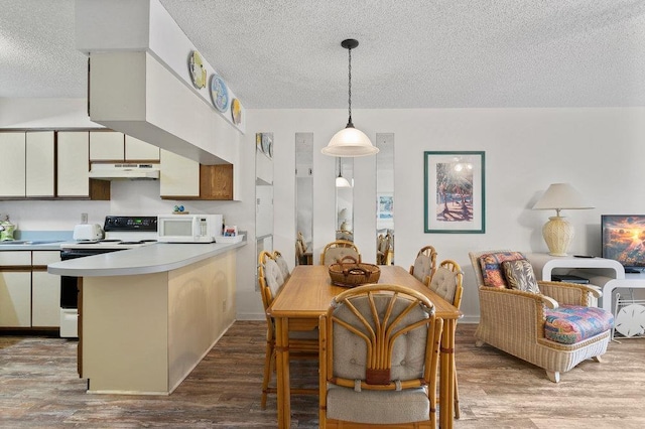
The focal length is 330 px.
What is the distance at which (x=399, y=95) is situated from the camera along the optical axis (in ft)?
11.3

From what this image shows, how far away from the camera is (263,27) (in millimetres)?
2227

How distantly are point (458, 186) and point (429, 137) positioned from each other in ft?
2.16

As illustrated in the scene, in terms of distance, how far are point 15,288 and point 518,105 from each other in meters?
5.56

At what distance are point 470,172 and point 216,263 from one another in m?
2.95

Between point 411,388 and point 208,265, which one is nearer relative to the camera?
point 411,388

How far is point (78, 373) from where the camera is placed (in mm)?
2336

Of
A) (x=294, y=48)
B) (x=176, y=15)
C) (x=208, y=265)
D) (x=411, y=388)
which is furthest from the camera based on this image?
(x=208, y=265)

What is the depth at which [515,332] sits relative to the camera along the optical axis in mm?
2688

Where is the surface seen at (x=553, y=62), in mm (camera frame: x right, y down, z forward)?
(1909, -1252, 2746)

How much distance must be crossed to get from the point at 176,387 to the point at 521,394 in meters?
2.37

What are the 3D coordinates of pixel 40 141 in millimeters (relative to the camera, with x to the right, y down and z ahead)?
(-2983, -774, 3523)

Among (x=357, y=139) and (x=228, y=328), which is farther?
(x=228, y=328)

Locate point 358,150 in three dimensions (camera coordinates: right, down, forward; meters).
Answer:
(0.28, -0.50, 2.60)

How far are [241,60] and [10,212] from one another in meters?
3.30

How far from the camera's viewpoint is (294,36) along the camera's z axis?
233 cm

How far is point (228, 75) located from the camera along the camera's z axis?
2984 mm

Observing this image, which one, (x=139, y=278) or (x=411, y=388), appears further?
(x=139, y=278)

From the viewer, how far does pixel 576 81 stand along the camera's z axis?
309 cm

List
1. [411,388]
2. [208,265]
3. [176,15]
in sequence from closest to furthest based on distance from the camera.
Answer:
1. [411,388]
2. [176,15]
3. [208,265]

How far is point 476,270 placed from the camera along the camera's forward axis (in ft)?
10.3

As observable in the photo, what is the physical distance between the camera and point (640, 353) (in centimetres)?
291

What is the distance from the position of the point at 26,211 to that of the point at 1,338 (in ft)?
4.50
